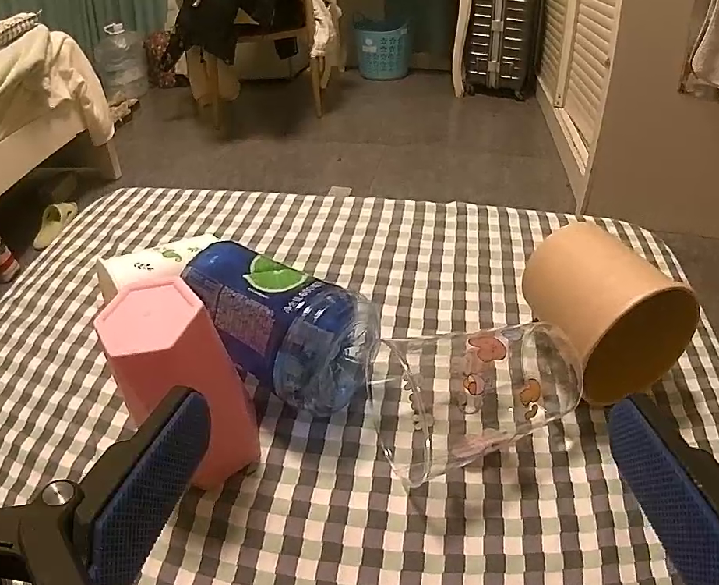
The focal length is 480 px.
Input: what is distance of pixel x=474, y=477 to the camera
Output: 22.9 cm
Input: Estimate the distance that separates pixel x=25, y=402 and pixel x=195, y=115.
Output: 215.6 cm
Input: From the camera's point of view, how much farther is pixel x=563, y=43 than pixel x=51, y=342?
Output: 132.4 cm
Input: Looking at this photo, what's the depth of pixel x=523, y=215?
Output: 41.2 cm
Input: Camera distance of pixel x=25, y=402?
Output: 26.3 cm
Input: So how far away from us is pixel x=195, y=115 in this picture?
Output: 212.8 cm
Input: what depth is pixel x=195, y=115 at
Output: 212.8 cm
